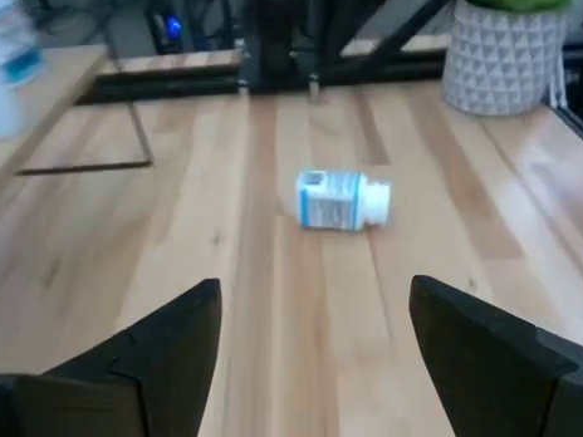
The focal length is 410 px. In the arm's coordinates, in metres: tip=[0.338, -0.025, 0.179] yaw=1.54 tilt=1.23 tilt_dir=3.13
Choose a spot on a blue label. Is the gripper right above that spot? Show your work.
Blue label: pixel (341, 200)
Spot straight below the gripper: below the image
Gap right in the image ≈ 0.037 m
Gap up in the image ≈ 0.223 m
Image right, in the arm's axes = (cos(yaw), sin(yaw)) = (cos(1.54), sin(1.54)) = (0.031, 1.000)
Image up, in the arm's axes = (-sin(yaw), cos(yaw)) = (-1.000, 0.031)
Move = gap right × image right + gap up × image up = 0.037 × (0.031, 1.000) + 0.223 × (-1.000, 0.031) = (-0.222, 0.044) m
New position = tip + move = (0.338, -0.025) + (-0.222, 0.044) = (0.116, 0.019) m
Length of the move = √((-0.222)² + 0.044²) = 0.226 m
Lined up (within 0.02 m)? 0.226 ≥ 0.02, so no
